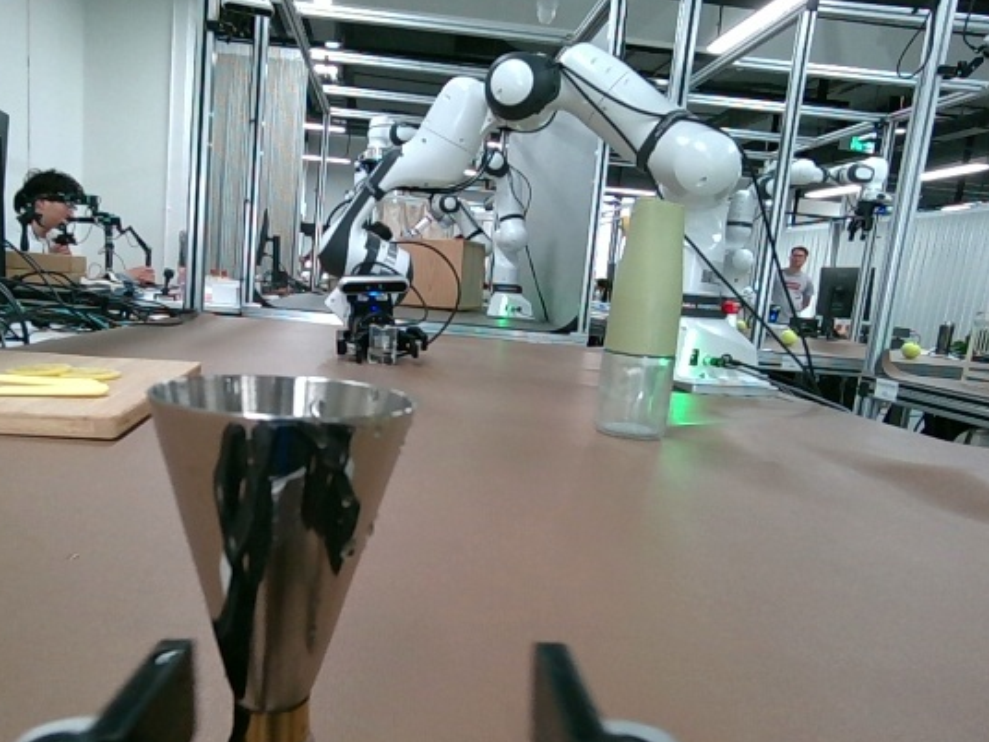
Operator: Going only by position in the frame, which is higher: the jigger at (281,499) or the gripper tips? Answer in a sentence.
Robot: The jigger at (281,499) is higher in the frame.
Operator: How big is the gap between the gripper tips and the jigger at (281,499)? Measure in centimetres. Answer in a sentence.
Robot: Measured at the fingertips, my distance to the jigger at (281,499) is 7.1 cm.
